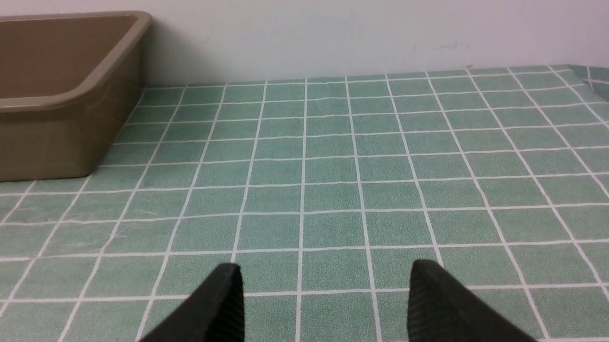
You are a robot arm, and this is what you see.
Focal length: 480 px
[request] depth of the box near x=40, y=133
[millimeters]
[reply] 390 mm
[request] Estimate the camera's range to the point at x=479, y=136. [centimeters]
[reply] 46.3 cm
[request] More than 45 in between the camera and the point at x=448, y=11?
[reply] no
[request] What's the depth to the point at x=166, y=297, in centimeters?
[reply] 31.8 cm
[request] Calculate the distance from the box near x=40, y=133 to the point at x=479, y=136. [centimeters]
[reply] 38.8 cm
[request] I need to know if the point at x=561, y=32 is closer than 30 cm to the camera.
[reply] no
